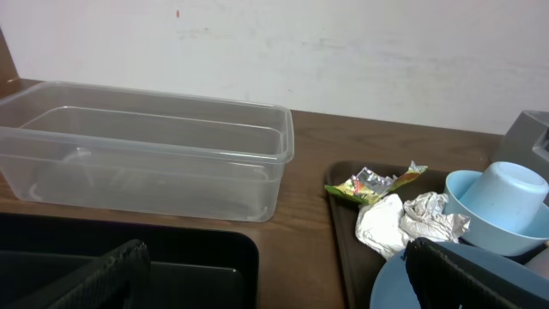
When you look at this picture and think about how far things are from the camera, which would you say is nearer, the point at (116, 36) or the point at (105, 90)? The point at (105, 90)
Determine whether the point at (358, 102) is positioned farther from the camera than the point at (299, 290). Yes
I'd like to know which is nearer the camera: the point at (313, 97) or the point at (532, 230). The point at (532, 230)
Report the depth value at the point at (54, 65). 57.8 cm
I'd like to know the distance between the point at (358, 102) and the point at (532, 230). 37.1 cm
